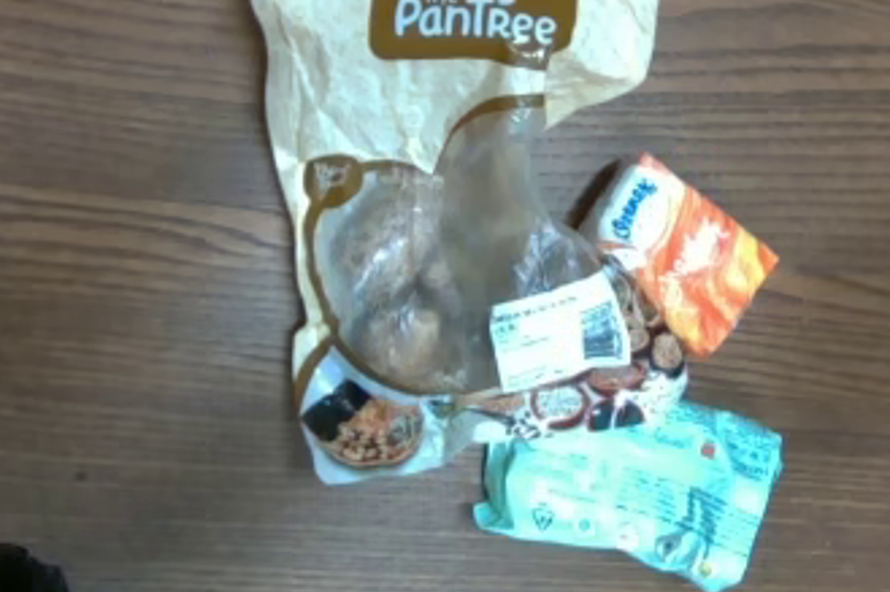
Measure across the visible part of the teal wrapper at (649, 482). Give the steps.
Real span ≈ 10.5 cm
Opposite edges: (506, 442), (761, 514)
Apparent span = √((761 - 506)² + (514 - 442)²) = 265 px
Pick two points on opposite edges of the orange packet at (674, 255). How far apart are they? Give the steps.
Real span ≈ 7.6 cm
Opposite edges: (601, 195), (741, 310)
Apparent span = √((741 - 601)² + (310 - 195)²) = 181 px
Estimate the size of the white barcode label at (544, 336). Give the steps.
Real span ≈ 4.6 cm
Opposite edges: (494, 349), (620, 317)
Apparent span = √((620 - 494)² + (349 - 317)²) = 130 px
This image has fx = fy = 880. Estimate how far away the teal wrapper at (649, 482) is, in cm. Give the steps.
Depth = focal length · real span / apparent span = 880 · 10.5 / 265 = 34.9 cm
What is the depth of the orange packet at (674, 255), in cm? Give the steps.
Depth = focal length · real span / apparent span = 880 · 7.6 / 181 = 37.0 cm
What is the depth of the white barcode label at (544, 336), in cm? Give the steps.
Depth = focal length · real span / apparent span = 880 · 4.6 / 130 = 31.1 cm
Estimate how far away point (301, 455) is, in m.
0.340
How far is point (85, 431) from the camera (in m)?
0.321
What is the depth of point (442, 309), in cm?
31.5
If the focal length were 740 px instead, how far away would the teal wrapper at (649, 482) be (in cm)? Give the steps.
Depth = focal length · real span / apparent span = 740 · 10.5 / 265 = 29.3 cm
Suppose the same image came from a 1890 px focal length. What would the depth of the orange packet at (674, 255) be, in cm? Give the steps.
Depth = focal length · real span / apparent span = 1890 · 7.6 / 181 = 79.4 cm
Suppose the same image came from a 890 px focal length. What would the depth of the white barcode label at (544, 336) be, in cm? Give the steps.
Depth = focal length · real span / apparent span = 890 · 4.6 / 130 = 31.5 cm
